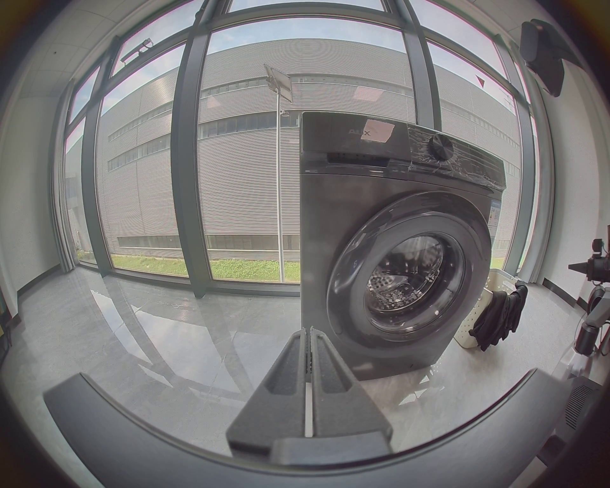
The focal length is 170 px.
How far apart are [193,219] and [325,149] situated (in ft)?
3.197

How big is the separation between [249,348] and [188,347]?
0.310 meters

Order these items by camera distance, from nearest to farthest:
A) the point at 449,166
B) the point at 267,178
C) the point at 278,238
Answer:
the point at 449,166 < the point at 267,178 < the point at 278,238

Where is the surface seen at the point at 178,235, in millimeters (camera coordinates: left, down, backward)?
(920, -59, -1027)

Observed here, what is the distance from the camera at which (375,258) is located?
0.312 meters

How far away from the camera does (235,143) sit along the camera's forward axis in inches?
33.02

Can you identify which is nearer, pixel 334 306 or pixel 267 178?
pixel 334 306

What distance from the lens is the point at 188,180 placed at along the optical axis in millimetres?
827

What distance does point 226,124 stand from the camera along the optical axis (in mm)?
799

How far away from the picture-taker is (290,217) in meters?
0.977

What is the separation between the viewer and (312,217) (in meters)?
0.314

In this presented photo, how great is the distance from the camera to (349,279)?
0.319 metres

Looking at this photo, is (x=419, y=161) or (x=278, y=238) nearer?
(x=419, y=161)

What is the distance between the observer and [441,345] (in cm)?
45.1

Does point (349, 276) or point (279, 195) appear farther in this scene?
point (279, 195)

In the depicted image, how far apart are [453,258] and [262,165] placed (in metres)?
0.967

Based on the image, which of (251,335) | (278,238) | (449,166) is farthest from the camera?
(278,238)

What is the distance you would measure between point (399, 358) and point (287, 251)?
820 mm

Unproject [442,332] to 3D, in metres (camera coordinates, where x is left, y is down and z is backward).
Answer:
(-0.455, 0.293, -0.401)

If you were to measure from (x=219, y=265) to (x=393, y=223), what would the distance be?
1135 mm

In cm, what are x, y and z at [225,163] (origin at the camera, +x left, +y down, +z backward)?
(47.2, -48.7, -87.7)

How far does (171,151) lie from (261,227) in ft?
2.331

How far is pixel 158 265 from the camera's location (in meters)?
1.110
